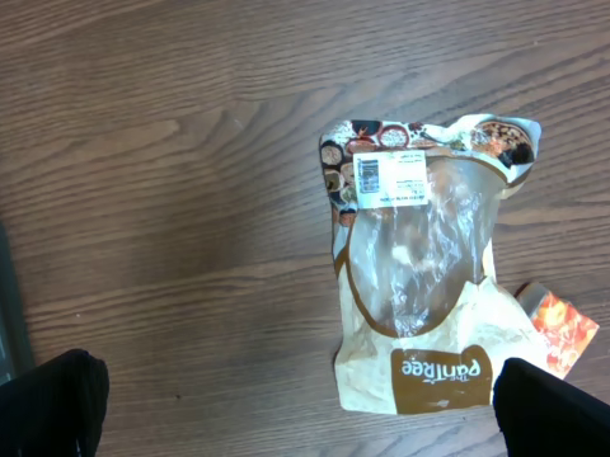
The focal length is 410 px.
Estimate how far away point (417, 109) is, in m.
0.313
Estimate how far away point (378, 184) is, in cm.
28.6
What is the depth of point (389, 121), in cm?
31.4
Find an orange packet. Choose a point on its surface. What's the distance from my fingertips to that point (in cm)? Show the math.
Where the fingertips would meet: at (292, 375), depth ≈ 9.5 cm
Orange packet: at (567, 329), depth ≈ 29.5 cm
Forward = object depth − fingertip depth = 29.5 − 9.5 = 20.0 cm
Right of the fingertips ≈ 19.6 cm
Down from the fingertips ≈ 3.8 cm
Distance = √(forward² + right² + down²) = √(20.0² + 19.6² + 3.8²) = 28.3 cm
